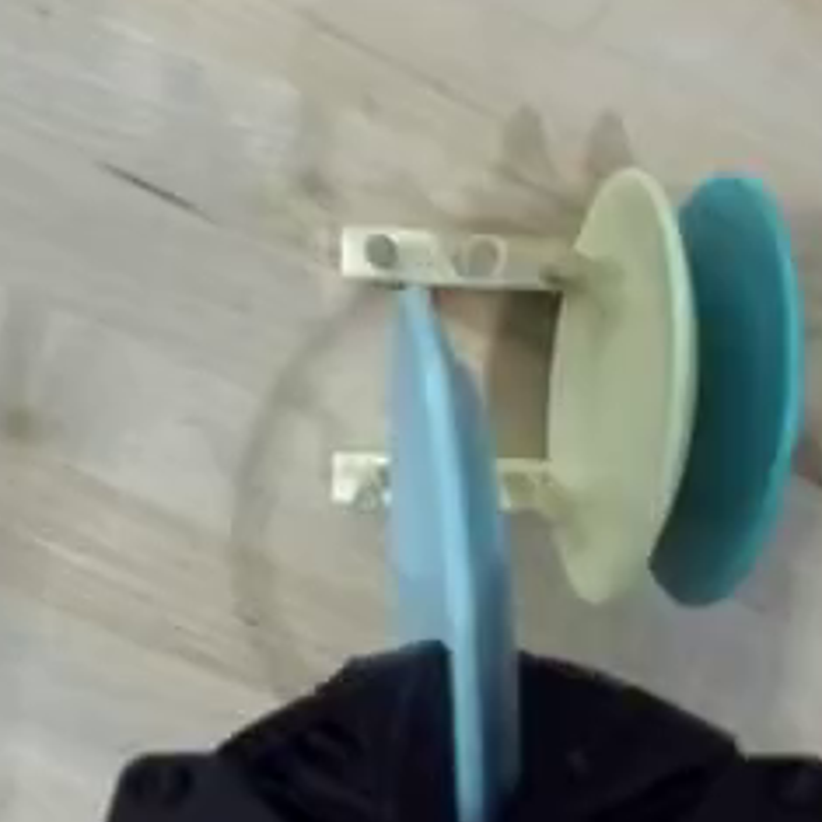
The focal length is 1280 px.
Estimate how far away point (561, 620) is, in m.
0.421
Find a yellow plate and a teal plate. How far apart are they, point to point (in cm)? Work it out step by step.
Yellow plate: at (620, 376), depth ≈ 33.6 cm
Teal plate: at (743, 334), depth ≈ 31.0 cm
Offset across the image ≈ 2.7 cm
Depth offset = 33.6 − 31.0 = 2.6 cm
Straight-line distance = √(offset across the image² + depth offset²) = √(2.7² + 2.6²) = 3.7 cm
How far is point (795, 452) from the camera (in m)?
0.414
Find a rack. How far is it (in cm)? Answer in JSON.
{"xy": [456, 257], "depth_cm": 38.0}
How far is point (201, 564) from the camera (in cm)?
41.4
